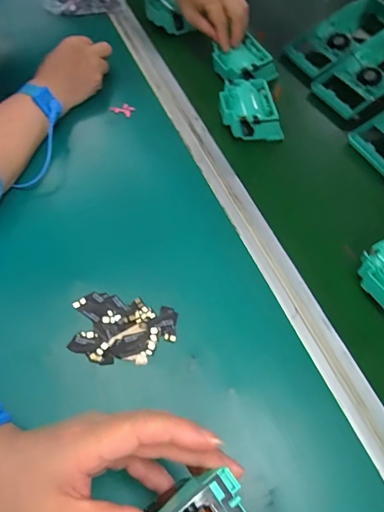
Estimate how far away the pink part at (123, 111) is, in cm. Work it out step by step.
Edge pixels: (110, 107), (131, 114)
Real size ≈ 3.0 cm
Size in the image = √((131 − 110)² + (114 − 107)²) = 22 px
Focal length ≈ 400 px
Distance from the camera = focal length × real size ÷ size in the image = 400 × 3.0 ÷ 22 = 54.5 cm
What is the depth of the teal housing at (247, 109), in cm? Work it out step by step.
Edge pixels: (219, 109), (277, 109)
Real size ≈ 7.5 cm
Size in the image = 277 − 219 = 58 px
Distance from the camera = focal length × real size ÷ size in the image = 400 × 7.5 ÷ 58 = 51.7 cm
